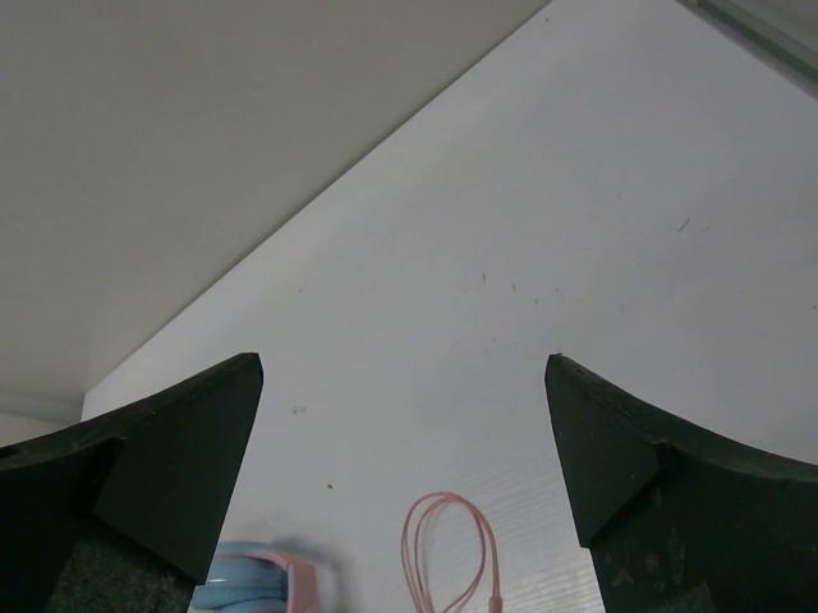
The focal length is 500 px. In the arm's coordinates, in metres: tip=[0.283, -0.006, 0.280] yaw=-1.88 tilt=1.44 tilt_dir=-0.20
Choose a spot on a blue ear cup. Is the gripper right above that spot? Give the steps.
Blue ear cup: pixel (243, 584)
Going straight down, the gripper lands at: (653, 493)
Error right in the picture ~ -0.323 m
Error up in the picture ~ -0.055 m
Picture right, in the arm's axes = (cos(yaw), sin(yaw)) = (cos(-1.88), sin(-1.88)) = (-0.304, -0.953)
Picture up, in the arm's axes = (-sin(yaw), cos(yaw)) = (0.953, -0.304)
Move = error right * picture right + error up * picture up = -0.323 * (-0.304, -0.953) + (-0.055) * (0.953, -0.304) = (0.046, 0.325) m
Goal = tip + move = (0.283, -0.006) + (0.046, 0.325) = (0.329, 0.319) m
Distance to move = sqrt(0.046**2 + 0.325**2) = 0.328 m
Lined up (within 0.02 m)? 0.328 >= 0.02, so no
